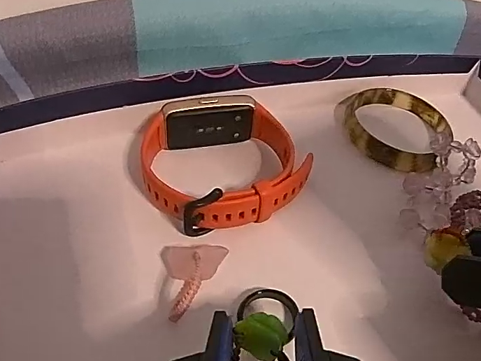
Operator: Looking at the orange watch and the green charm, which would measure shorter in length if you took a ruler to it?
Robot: The green charm.
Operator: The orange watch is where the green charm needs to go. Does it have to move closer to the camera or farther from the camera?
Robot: Farther.
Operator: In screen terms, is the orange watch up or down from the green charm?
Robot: Up.
